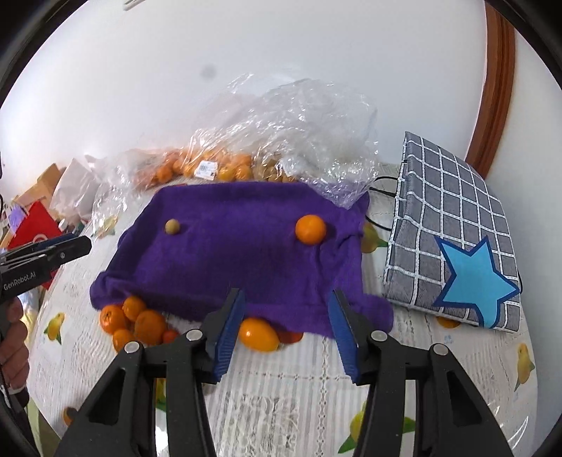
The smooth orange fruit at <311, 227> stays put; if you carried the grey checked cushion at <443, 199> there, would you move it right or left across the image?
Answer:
Left
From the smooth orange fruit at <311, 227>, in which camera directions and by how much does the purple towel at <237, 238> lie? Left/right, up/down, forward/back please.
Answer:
Left: 10.0 cm, down: 1.4 cm, forward: 2.7 cm
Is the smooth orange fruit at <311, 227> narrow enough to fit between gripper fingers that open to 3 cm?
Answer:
Nope
